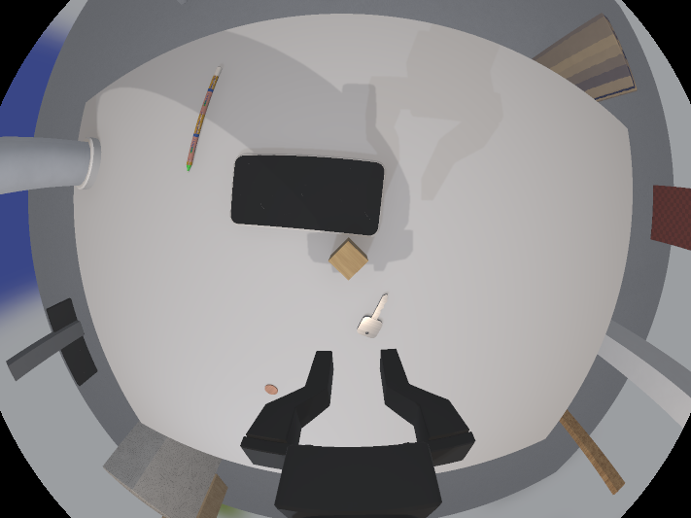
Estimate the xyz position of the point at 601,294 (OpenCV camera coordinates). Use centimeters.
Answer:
(45.5, 6.4, 23.5)

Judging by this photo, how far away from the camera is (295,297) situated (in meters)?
0.242

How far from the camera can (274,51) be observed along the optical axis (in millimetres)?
181

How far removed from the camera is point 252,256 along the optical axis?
0.764 feet

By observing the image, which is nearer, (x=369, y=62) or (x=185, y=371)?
(x=369, y=62)

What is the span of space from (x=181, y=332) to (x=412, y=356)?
308mm

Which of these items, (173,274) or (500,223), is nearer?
(500,223)

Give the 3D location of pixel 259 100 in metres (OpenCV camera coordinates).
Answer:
(-0.091, -0.166, 0.196)

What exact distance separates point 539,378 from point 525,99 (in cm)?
42.9

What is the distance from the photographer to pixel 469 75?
18.1 cm

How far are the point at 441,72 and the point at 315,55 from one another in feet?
0.449

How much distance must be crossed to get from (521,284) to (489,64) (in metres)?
0.274

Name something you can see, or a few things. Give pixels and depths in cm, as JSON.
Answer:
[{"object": "pen", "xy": [201, 118], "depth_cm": 19.3}, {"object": "coin", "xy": [271, 389], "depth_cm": 27.1}, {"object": "key", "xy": [372, 321], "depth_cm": 24.2}, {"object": "phone", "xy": [308, 193], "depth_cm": 21.0}, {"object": "block", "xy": [348, 259], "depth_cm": 20.5}]

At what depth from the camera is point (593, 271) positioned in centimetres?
22.7

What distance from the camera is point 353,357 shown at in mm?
257

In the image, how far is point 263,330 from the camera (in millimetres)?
252

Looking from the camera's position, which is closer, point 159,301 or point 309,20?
point 309,20

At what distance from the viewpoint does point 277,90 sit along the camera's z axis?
19.3 cm
